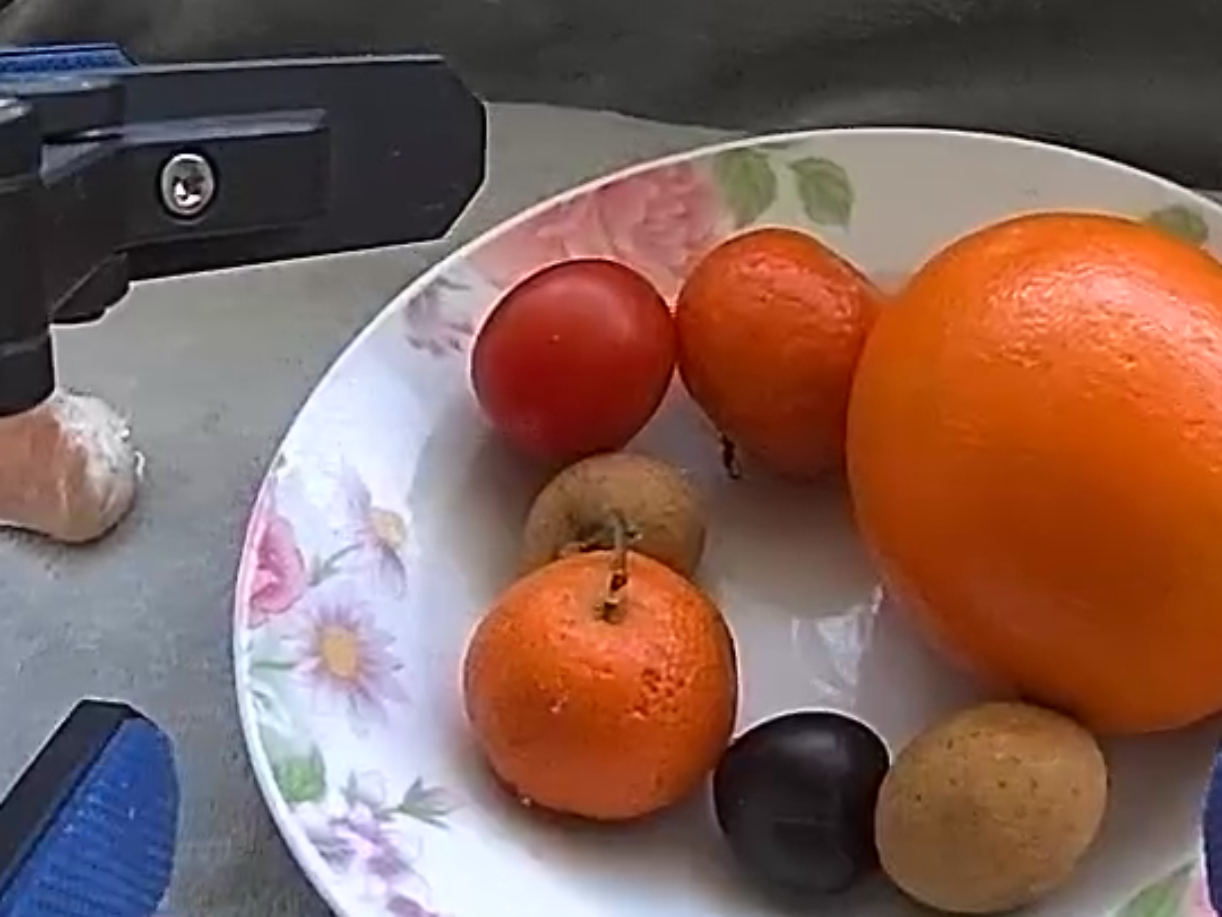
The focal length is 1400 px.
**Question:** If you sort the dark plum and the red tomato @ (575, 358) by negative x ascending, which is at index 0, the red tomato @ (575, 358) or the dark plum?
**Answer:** The dark plum.

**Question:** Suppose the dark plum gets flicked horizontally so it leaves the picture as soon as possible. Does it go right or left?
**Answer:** Right.

